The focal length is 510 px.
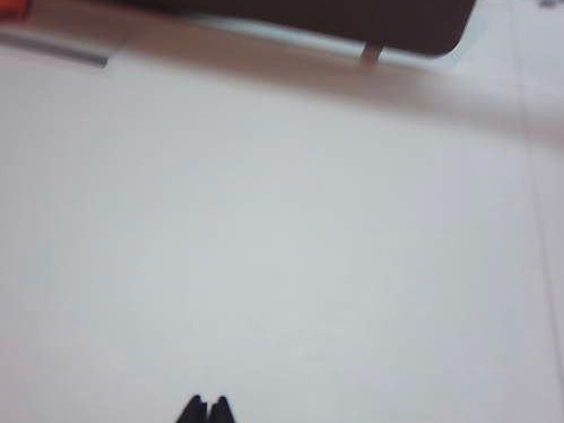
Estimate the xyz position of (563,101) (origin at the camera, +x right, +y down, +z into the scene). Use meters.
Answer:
(0.361, -0.141, 0.682)

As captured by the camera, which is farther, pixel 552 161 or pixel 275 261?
pixel 552 161

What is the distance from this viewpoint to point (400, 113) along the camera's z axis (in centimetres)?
63.0

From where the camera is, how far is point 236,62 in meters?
0.668

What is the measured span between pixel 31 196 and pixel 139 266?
0.137 m

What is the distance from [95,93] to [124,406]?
37.9 cm

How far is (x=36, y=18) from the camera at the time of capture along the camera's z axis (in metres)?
0.688

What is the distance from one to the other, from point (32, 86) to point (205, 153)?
0.229 metres

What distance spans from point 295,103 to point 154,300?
12.29 inches

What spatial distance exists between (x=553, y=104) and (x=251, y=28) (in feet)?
1.340

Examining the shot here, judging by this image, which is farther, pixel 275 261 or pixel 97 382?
pixel 275 261

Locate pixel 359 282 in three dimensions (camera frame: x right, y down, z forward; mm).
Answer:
(69, 62, 456)

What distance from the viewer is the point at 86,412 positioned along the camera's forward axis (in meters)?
0.354

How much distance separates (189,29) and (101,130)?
0.232 metres

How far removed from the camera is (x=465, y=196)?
1.789 ft

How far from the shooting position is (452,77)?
2.275 feet

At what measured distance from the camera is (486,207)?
1.761ft

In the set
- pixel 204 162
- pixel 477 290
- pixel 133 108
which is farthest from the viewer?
pixel 133 108

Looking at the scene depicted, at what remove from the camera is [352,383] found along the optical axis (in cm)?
39.1

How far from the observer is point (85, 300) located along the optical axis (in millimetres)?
414

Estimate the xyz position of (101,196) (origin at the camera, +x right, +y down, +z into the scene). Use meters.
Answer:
(-0.175, -0.015, 0.492)

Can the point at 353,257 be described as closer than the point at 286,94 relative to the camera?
Yes

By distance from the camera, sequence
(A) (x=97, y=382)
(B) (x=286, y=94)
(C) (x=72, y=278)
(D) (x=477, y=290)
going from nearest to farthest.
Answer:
(A) (x=97, y=382), (C) (x=72, y=278), (D) (x=477, y=290), (B) (x=286, y=94)
